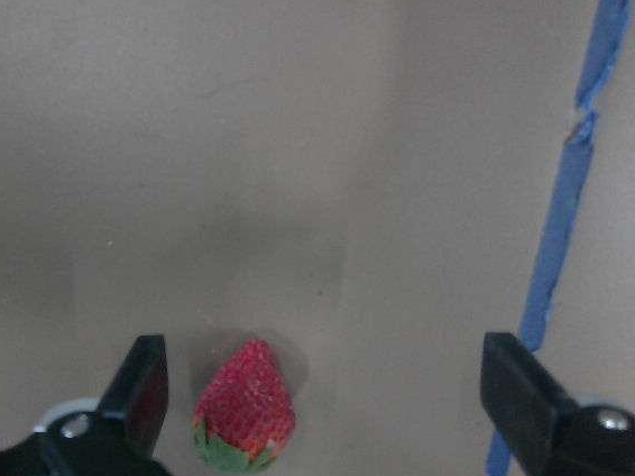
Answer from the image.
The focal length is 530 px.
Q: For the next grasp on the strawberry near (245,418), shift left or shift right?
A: Left
